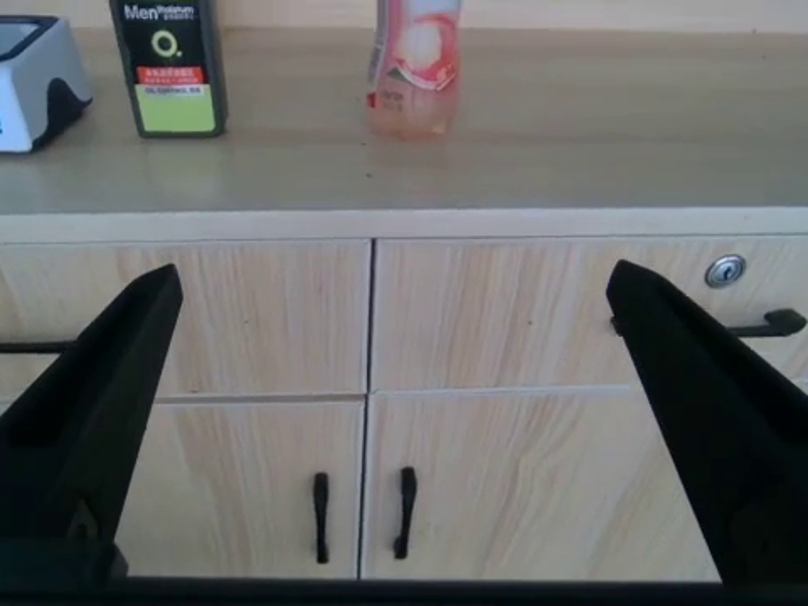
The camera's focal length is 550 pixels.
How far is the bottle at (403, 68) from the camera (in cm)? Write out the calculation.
True size ≈ 5.9 cm
Opposite edges: (370, 68), (459, 70)
Size in pixels = √((459 - 370)² + (70 - 68)²) = 89 px
Depth = focal length × true size / size in pixels = 550 × 5.9 / 89 = 36.5 cm
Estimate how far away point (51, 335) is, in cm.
35.7
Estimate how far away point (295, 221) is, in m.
0.309
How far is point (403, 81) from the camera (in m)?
0.361
